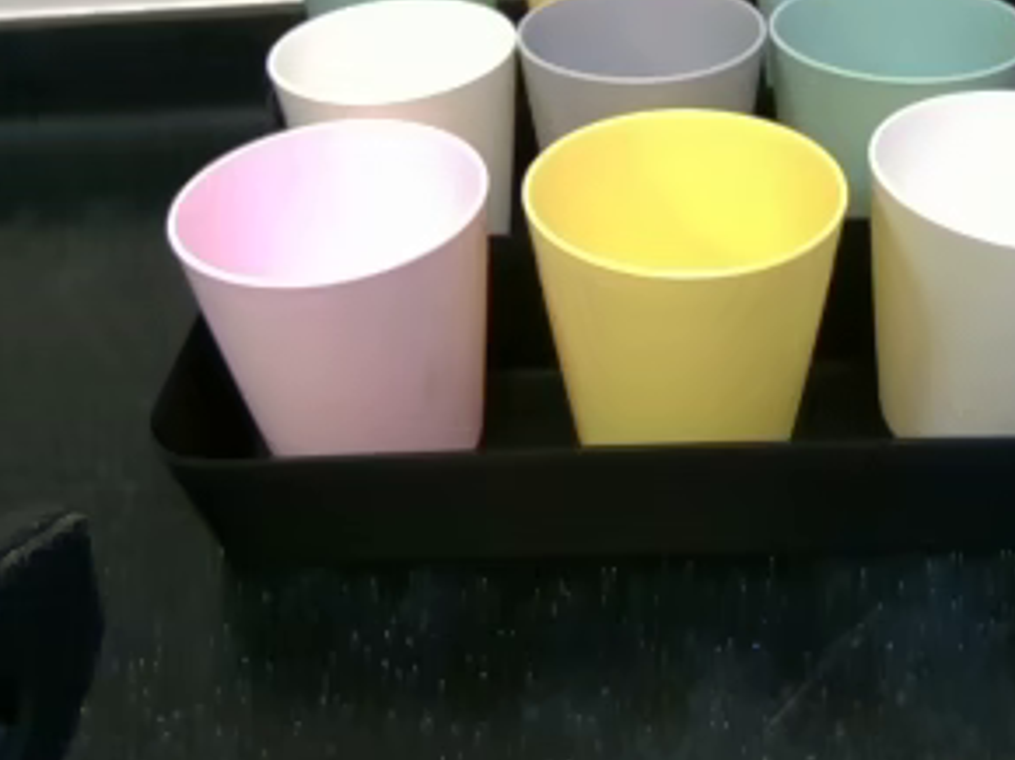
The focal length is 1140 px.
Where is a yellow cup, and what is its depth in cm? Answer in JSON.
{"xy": [687, 197], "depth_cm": 30.4}
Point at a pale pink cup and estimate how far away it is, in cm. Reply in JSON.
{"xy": [330, 239], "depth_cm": 30.6}
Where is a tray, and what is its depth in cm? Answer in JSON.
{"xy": [845, 488], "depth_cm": 26.7}
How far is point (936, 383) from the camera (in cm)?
27.6
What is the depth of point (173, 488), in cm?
32.0
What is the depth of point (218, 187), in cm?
28.2
